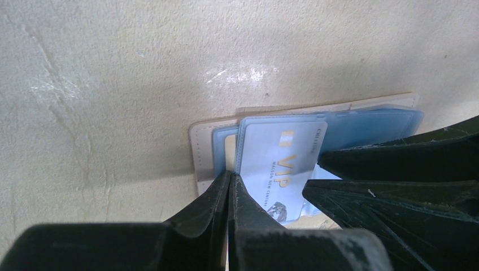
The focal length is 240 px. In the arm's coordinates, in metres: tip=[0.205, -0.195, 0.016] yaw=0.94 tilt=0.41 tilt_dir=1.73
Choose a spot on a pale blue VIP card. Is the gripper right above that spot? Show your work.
Pale blue VIP card: at (222, 132)
Going straight down, the gripper lands at: (226, 167)
Error right in the picture: about -0.003 m
Error up in the picture: about 0.029 m
Picture right, in the arm's axes = (cos(yaw), sin(yaw)) = (cos(0.94), sin(0.94)) = (0.590, 0.808)
Picture up, in the arm's axes = (-sin(yaw), cos(yaw)) = (-0.808, 0.590)
Move = error right * picture right + error up * picture up = -0.003 * (0.590, 0.808) + 0.029 * (-0.808, 0.590) = (-0.025, 0.015) m
New position = tip + move = (0.205, -0.195) + (-0.025, 0.015) = (0.180, -0.180) m
Distance to move = sqrt((-0.025)^2 + 0.015^2) = 0.029 m
Lined up (within 0.02 m)? 0.029 >= 0.02, so no
